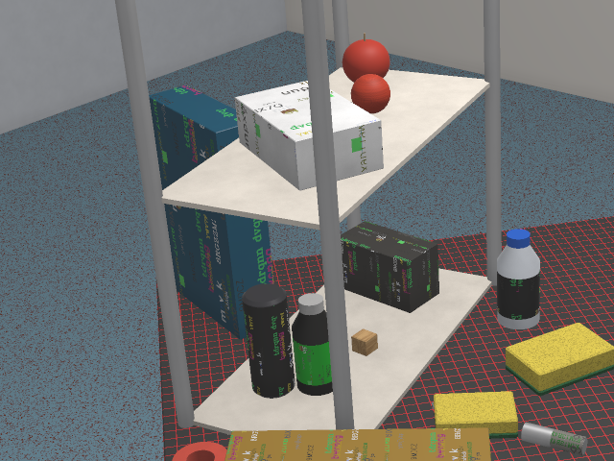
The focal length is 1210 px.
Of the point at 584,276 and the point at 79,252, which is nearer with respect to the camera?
the point at 584,276

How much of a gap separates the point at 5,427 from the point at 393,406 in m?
1.759

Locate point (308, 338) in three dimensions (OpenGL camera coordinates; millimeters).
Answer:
(2, -128, -1432)

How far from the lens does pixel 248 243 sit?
1565 millimetres

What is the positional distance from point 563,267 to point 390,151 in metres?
0.457

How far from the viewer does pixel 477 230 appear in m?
3.725

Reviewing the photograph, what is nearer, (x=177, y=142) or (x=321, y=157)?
(x=321, y=157)

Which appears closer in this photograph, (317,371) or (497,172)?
(317,371)

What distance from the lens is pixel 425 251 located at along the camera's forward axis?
63.63 inches

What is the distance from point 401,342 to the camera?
1.562 m

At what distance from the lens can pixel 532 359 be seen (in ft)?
4.773

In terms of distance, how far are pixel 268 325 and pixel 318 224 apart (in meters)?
0.236

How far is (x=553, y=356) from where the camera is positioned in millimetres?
1457

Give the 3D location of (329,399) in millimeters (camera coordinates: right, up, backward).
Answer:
(27, -203, -1459)

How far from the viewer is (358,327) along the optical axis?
1.603 m

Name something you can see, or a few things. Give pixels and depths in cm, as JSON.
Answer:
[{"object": "box", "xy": [290, 138], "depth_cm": 128.5}, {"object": "block", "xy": [365, 342], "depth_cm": 152.8}]

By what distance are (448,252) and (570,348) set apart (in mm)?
355

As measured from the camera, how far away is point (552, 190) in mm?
3938
